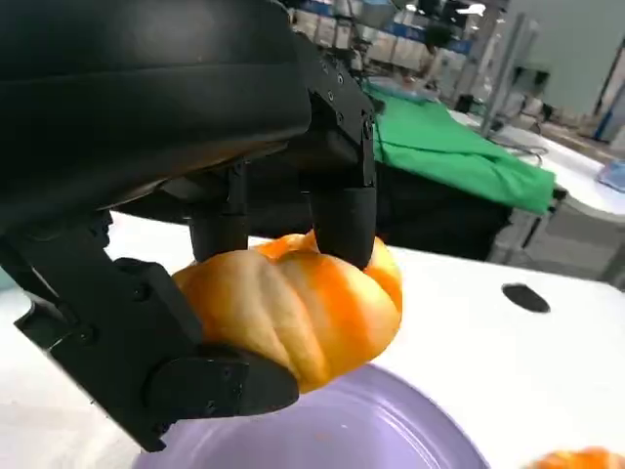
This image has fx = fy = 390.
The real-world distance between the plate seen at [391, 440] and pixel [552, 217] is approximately 63.4 cm.
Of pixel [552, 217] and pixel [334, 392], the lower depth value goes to pixel [334, 392].
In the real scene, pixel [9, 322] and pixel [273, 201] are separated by 43.2 cm, point to point.
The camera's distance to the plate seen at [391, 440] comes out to 24.4 cm.
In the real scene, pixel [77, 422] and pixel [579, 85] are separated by 114.9 cm, point to point.
